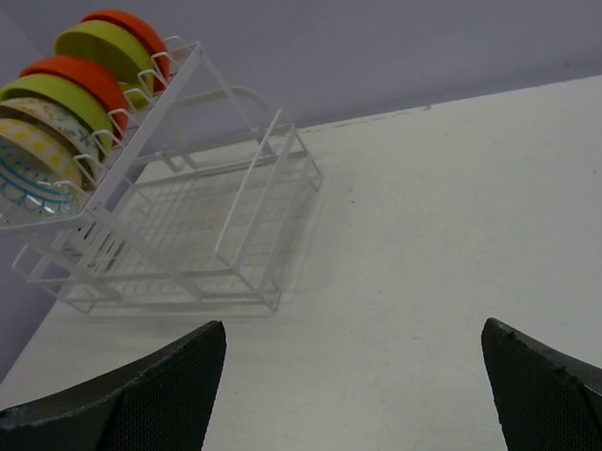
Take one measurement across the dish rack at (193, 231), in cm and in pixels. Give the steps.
Real size ≈ 26.7 cm
Edges: (108, 151), (272, 309)
Size in the image = √((272 − 108)² + (309 − 151)²) = 228 px
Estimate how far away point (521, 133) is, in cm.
60.1
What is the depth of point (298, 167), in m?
0.745
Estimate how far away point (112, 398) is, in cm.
8.3
